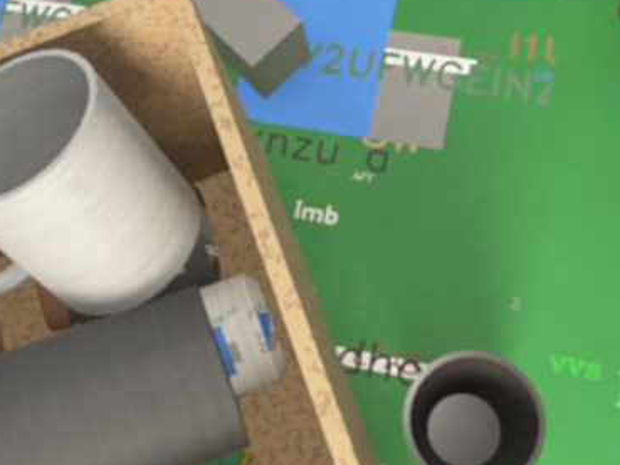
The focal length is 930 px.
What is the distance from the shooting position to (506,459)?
0.49 metres

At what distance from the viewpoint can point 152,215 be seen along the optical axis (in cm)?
37.9

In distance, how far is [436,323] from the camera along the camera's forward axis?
55.7 centimetres

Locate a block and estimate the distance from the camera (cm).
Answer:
(246,22), 56.2 cm

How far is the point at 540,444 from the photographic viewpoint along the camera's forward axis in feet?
1.44

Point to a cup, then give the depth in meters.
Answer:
(474, 422), 0.537 meters

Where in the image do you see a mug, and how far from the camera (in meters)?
[74,210], 0.350 meters
